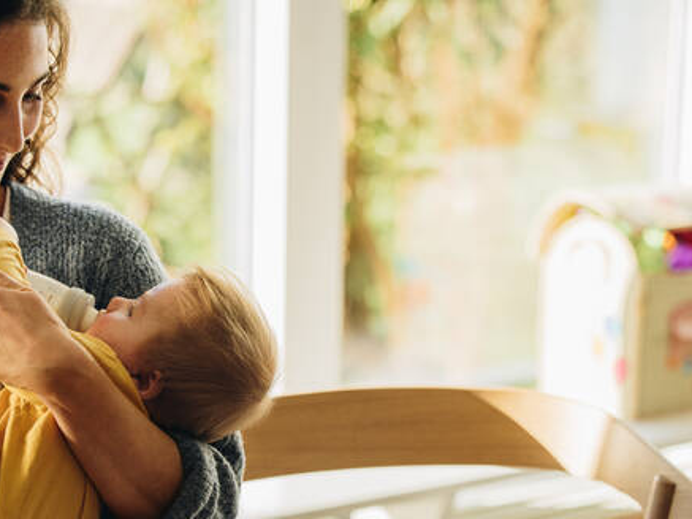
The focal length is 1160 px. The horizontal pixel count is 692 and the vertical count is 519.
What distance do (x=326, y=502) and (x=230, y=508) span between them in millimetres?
553

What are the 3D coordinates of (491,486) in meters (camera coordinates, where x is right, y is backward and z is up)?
(0.25, -1.98, -0.39)

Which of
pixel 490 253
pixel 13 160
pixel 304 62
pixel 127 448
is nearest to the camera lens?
pixel 127 448

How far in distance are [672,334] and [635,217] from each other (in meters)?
0.24

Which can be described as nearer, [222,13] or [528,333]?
[222,13]

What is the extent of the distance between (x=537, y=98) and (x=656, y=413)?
2.22 ft

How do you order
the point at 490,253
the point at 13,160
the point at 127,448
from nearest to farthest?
the point at 127,448
the point at 13,160
the point at 490,253

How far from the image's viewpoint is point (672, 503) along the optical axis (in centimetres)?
120

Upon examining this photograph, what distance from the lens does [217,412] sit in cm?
120

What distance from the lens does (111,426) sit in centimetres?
109

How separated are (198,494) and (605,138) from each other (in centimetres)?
159

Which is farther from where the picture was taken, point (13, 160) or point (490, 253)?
point (490, 253)

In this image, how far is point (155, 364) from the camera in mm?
1177

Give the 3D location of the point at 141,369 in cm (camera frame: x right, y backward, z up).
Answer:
(-21, -118, -11)

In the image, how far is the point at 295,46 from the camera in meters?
1.89

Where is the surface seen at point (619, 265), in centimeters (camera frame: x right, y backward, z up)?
(50, -209, -1)

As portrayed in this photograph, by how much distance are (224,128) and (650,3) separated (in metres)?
1.01

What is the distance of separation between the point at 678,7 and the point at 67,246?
163 cm

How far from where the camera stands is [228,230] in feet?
6.79

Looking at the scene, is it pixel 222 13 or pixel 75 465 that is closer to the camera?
pixel 75 465

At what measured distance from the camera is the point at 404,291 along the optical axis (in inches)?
91.0

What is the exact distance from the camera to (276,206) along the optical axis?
1968mm

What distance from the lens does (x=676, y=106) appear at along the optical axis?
2521mm
